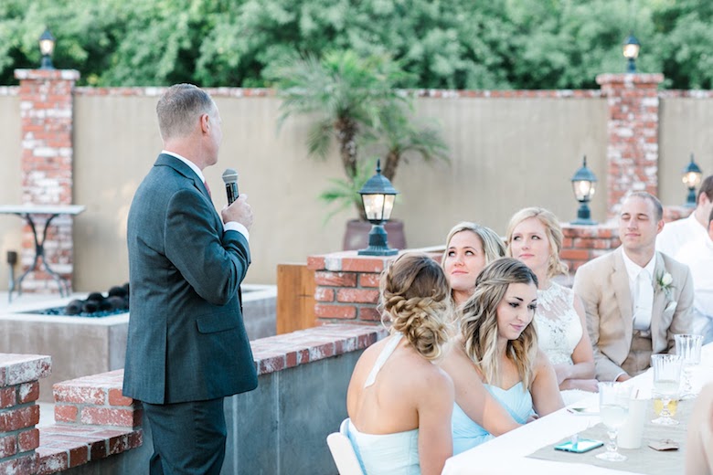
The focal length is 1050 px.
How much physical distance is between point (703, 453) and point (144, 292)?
5.10 feet

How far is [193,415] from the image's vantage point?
2895mm

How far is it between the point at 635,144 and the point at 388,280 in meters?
8.87

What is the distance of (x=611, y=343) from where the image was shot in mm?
4590

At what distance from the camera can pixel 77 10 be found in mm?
14766

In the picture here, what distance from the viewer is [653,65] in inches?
598

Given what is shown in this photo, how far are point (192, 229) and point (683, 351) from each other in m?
1.72

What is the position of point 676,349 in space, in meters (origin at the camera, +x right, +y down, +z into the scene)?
(1.07, 0.37, 3.52)

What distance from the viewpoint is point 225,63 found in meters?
14.8

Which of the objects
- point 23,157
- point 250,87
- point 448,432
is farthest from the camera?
point 250,87

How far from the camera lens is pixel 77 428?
128 inches

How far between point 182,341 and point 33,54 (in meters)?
12.5

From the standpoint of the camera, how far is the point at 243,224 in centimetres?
301

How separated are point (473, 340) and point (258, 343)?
118cm

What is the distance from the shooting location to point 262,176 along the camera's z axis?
1148 centimetres

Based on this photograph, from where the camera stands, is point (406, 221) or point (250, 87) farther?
point (250, 87)

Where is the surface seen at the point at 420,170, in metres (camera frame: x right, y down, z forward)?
(0.69, -0.73, 11.45)

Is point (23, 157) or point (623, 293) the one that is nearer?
point (623, 293)

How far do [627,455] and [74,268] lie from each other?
9.67m

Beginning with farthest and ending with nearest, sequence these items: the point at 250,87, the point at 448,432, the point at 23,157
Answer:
the point at 250,87
the point at 23,157
the point at 448,432

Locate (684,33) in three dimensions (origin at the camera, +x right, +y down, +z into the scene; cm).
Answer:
(474, -296, 1526)

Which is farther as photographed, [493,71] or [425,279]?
[493,71]

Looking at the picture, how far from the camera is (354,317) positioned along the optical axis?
187 inches
